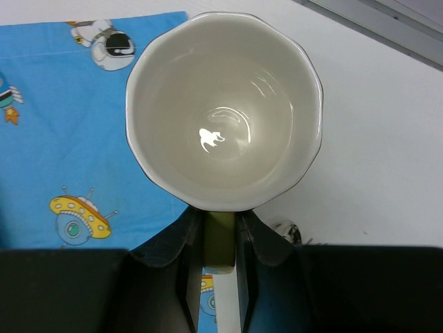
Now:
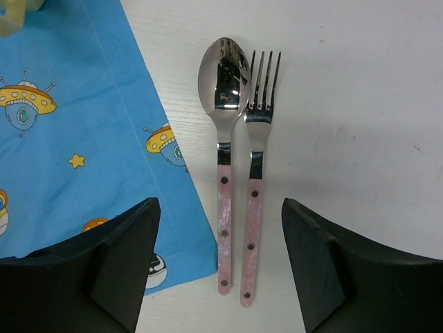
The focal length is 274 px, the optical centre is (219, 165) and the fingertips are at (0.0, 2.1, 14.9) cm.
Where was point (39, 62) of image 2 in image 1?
[108, 187]
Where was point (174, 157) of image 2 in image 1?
[207, 306]
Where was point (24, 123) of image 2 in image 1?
[72, 236]
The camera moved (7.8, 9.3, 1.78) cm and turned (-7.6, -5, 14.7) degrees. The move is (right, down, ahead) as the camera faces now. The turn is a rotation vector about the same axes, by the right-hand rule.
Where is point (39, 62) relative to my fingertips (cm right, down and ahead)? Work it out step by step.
In image 1: (108, 187)
Lens distortion: small
With the camera's turn undone = (108, 187) rotated by (7.6, 5, -14.7) degrees = (140, 174)
Disparity in y = 174 - 62 = 112 px
Pixels from centre = 174 - 165 = 9 px
Depth = (focal length * move down - pixels from centre * move ahead) / disparity = (274 * 9.3 - 9 * 1.78) / 112 = (2548.2 - 16.02) / 112 = 2532.18 / 112 = 22.6 cm
Right of the camera ≈ -15.0 cm
Down from the camera ≈ -8.6 cm
From the fingertips = (right, down, depth) - fingertips = (-15.0, -8.6, 22.6) - (0.0, 2.1, 14.9) = (-15.0, -10.7, 7.7) cm
Between the fingers? no
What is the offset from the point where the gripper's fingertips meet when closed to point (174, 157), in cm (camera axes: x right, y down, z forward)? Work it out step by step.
In image 1: (207, 306)
Lens distortion: small
With the camera's turn undone = (207, 306) rotated by (7.6, 5, -14.7) degrees = (261, 259)
Disparity in y = 259 - 157 = 102 px
Pixels from centre = 259 - 165 = 94 px
Depth = (focal length * move down - pixels from centre * move ahead) / disparity = (274 * 9.3 - 94 * 1.78) / 102 = (2548.2 - 167.32) / 102 = 2380.88 / 102 = 23.3 cm
Right of the camera = (x - centre x) * depth / focal length = (174 - 219) * 23.3 / 274 = -3.8 cm
Down from the camera = (y - centre y) * depth / focal length = (157 - 165) * 23.3 / 274 = -0.7 cm
From the fingertips = (right, down, depth) - fingertips = (-3.8, -0.7, 23.3) - (0.0, 2.1, 14.9) = (-3.8, -2.8, 8.4) cm
Between the fingers? no
